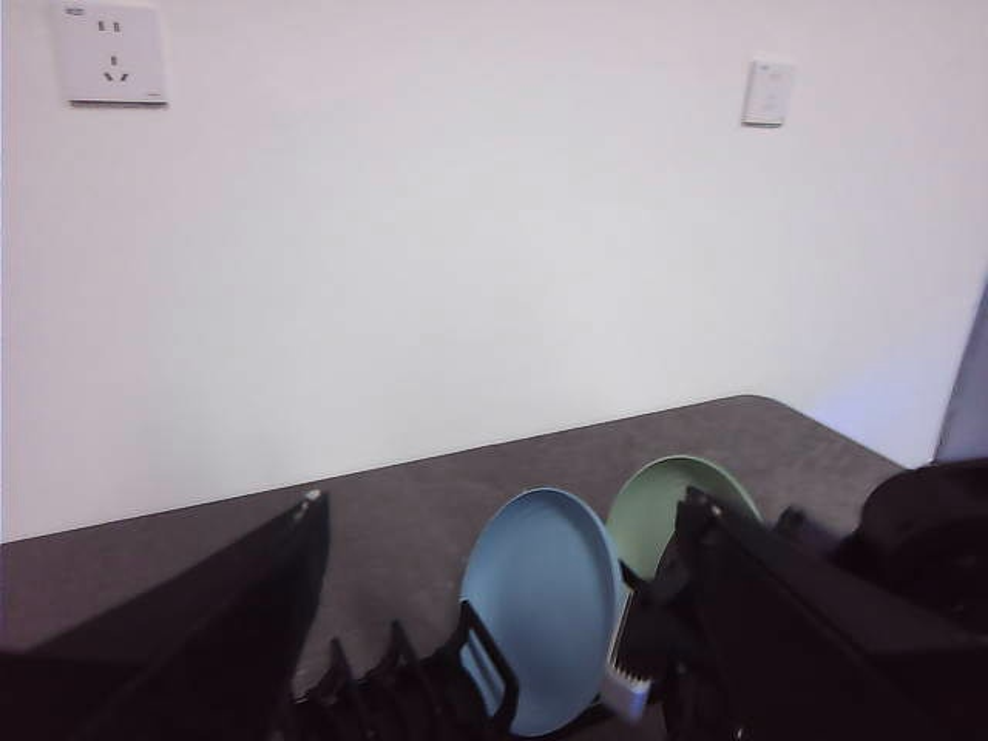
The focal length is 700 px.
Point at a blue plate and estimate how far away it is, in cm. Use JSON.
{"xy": [544, 575], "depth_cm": 63.6}
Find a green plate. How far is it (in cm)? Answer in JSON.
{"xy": [642, 510], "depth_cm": 71.9}
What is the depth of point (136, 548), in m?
0.79
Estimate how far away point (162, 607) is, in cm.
8.9
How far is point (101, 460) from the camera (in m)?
0.81
